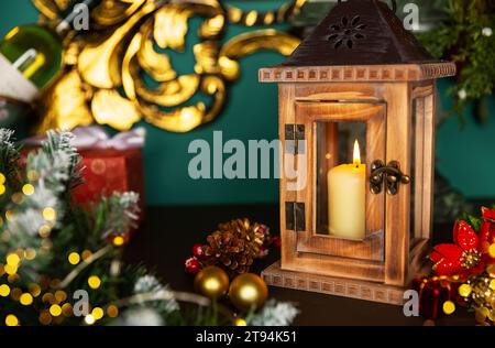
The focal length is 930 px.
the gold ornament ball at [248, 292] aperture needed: 1.3 inches
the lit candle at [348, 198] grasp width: 1.4 inches
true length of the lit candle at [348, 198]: 3.6 inches
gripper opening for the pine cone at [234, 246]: 2.1 inches
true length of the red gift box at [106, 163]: 5.6 inches
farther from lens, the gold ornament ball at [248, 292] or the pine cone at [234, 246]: the pine cone
